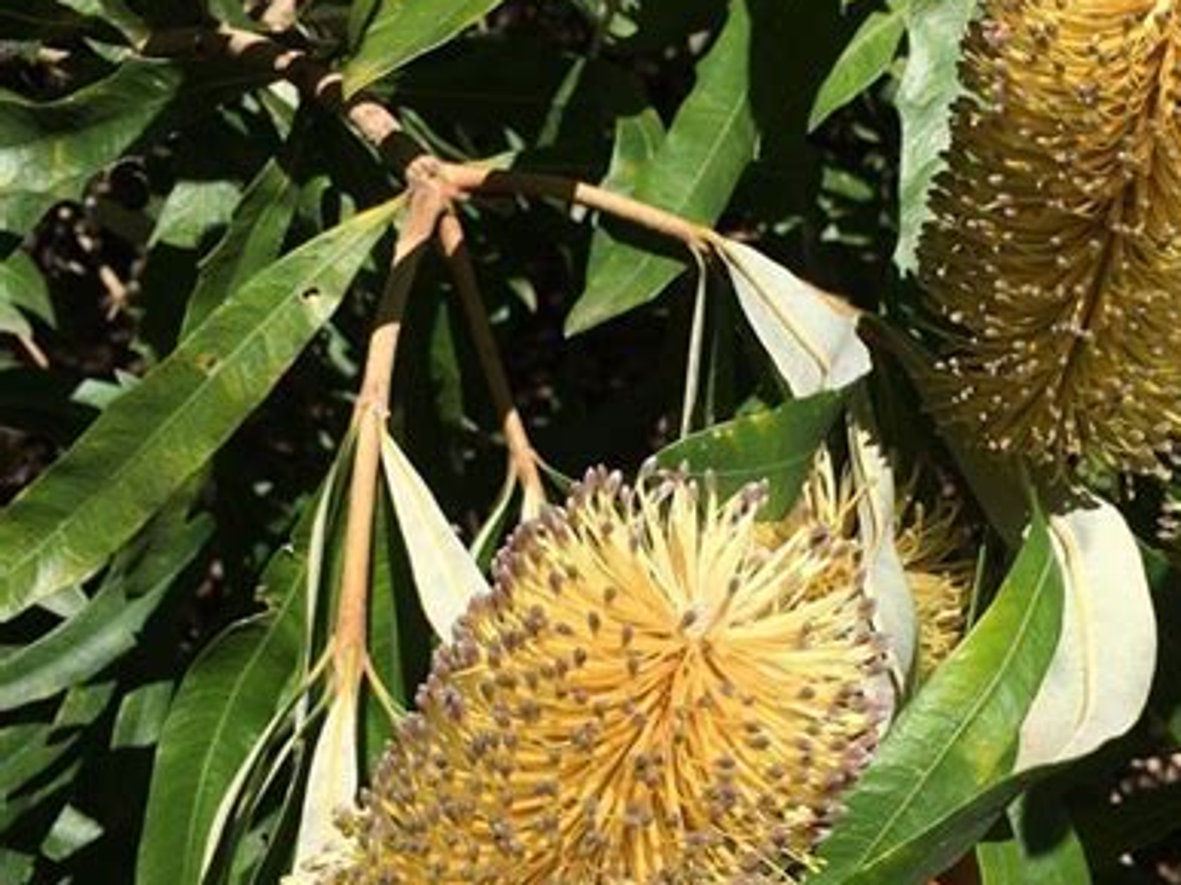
Query: What's the z-distance of the spot at pixel <32, 776> from the camera? A rough figure will do.
Result: 70 centimetres
Query: camera to the branch near <492, 364> distance pls
A rough figure will do.
Result: 59 centimetres
Query: Range to the twig near <376, 422>? A rough figure will do.
Result: 56 centimetres
Query: I'd like to know the distance between the branch near <492, 364> and the twig near <376, 422>. A rough figure will do.
Result: 4 centimetres
Query: Please report the distance between the lens and the spot at pixel <651, 843>. A rough figure will do.
Result: 49 centimetres
Query: What's the as-the-crow-flies distance from the spot at pixel <651, 843> to the spot at pixel <32, 776>? A rough figure will do.
Result: 25 centimetres
